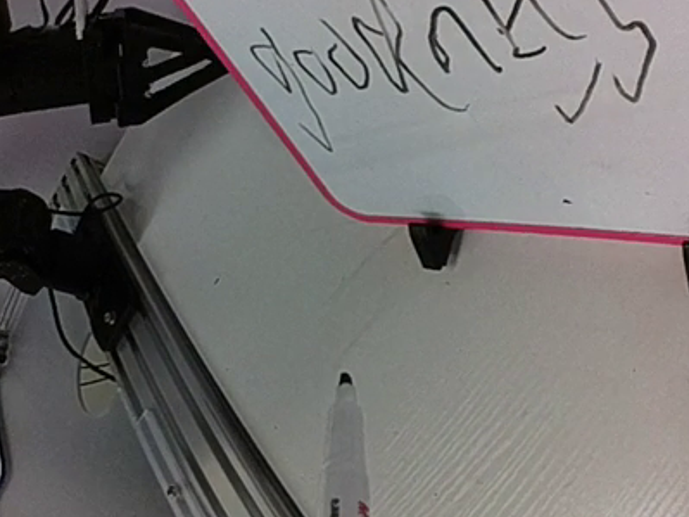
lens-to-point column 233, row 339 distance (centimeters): 47
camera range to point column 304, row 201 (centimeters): 45
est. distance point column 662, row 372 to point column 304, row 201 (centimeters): 29
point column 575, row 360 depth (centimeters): 29
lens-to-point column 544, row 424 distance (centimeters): 29
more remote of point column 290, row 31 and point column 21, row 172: point column 21, row 172
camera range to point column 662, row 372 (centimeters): 26
